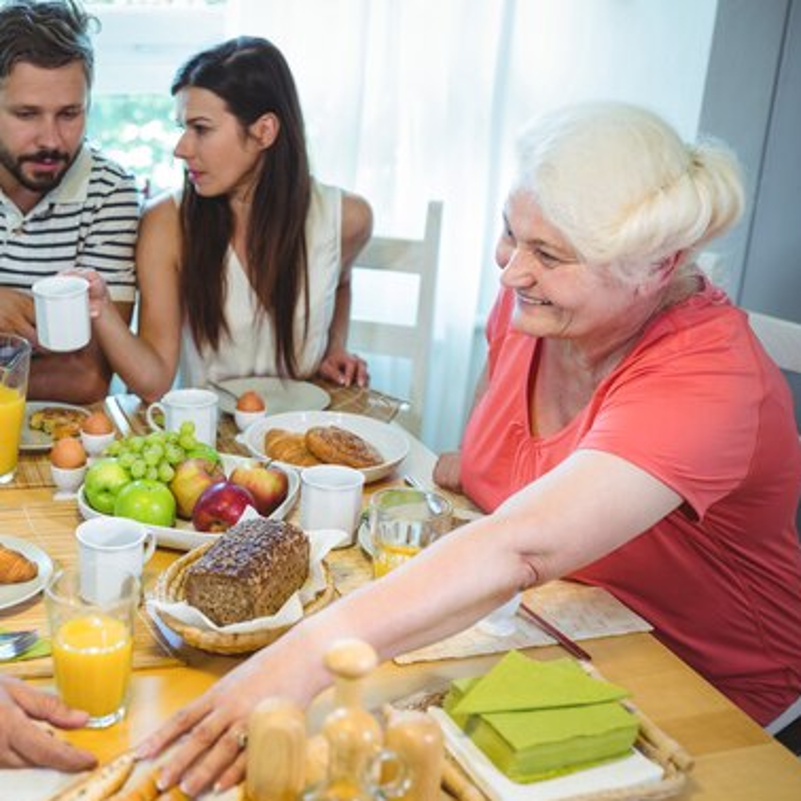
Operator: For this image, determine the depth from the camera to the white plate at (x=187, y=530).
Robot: 2141 mm
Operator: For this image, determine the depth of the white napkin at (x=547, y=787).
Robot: 1662 mm
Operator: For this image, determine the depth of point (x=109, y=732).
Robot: 1776 mm
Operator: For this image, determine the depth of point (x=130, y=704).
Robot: 1819 mm
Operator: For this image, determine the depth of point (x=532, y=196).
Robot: 2054 mm
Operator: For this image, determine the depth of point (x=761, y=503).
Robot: 2165 mm
